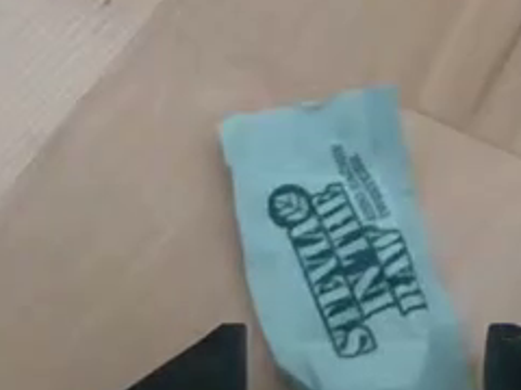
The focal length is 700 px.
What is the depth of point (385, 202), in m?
0.123
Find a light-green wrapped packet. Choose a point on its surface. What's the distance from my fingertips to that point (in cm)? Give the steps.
Where the fingertips would meet: at (365, 352), depth ≈ 10.9 cm
Light-green wrapped packet: at (339, 261), depth ≈ 11.9 cm
Forward = object depth − fingertip depth = 11.9 − 10.9 = 1.0 cm
Right of the fingertips ≈ -0.3 cm
Down from the fingertips ≈ -1.4 cm
Total distance = √(forward² + right² + down²) = √(1.0² + (-0.3)² + (-1.4)²) = 1.7 cm
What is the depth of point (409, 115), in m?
0.134
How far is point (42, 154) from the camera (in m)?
0.131
